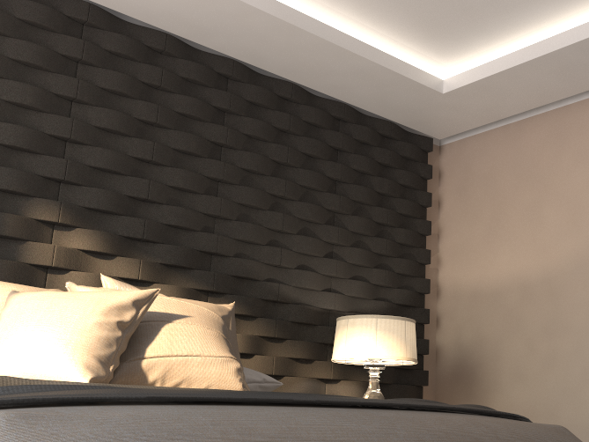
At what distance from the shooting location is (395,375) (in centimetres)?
478

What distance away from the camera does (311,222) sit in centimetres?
460

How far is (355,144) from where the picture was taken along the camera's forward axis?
4892mm

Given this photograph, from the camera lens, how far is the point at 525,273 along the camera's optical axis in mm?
4619

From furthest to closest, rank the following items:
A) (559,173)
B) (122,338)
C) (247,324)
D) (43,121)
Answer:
(559,173), (247,324), (43,121), (122,338)

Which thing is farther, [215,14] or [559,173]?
[559,173]

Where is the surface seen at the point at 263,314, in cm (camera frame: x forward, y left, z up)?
(428, 16, -51)

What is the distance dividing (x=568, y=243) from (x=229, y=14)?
7.50 feet

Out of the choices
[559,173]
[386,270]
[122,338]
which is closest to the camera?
[122,338]

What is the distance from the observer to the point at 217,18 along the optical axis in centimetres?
399

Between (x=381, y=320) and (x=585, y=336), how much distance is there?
1.20m

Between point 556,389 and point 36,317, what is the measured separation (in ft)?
9.55

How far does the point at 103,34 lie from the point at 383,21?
4.67 feet

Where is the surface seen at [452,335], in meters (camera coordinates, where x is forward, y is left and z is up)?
(5.02, -1.04, -0.75)

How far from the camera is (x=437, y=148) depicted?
5.46 m

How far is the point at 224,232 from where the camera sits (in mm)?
4230

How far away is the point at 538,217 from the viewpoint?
15.1 feet

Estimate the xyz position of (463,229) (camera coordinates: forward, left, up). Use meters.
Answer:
(5.13, -1.13, -0.06)

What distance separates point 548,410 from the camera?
4.29m

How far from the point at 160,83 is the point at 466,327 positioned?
2.40m

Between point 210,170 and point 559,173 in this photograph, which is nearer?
point 210,170

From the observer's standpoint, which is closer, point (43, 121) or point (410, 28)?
point (43, 121)

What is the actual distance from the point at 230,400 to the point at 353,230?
2.97 metres
